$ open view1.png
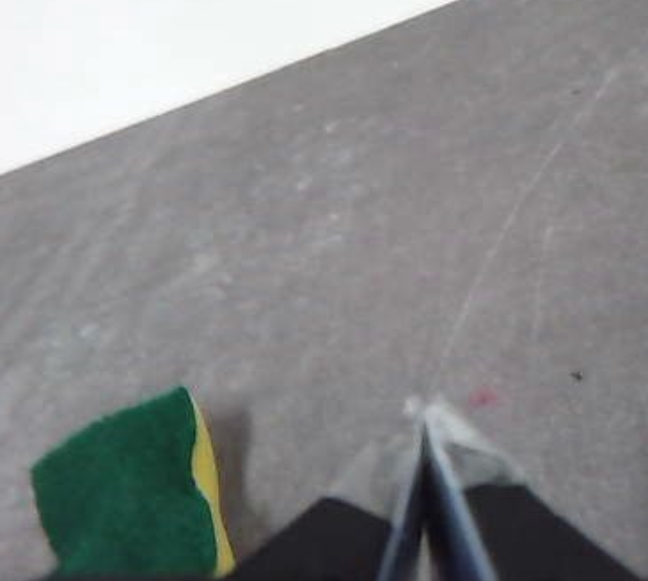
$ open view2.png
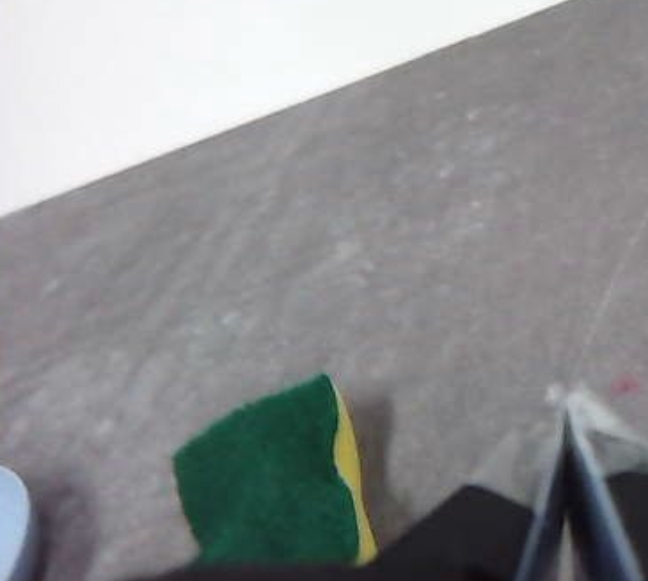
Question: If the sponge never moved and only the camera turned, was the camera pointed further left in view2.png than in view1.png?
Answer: yes

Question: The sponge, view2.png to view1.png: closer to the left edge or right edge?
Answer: left edge

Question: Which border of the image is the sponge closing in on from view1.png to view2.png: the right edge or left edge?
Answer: right edge

